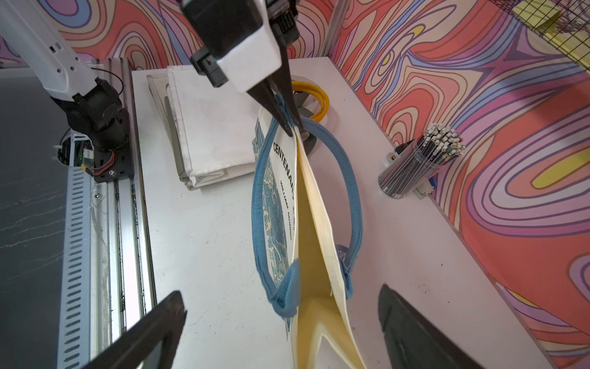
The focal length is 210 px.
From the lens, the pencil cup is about 48.5 cm away.
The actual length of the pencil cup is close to 13.7 cm.
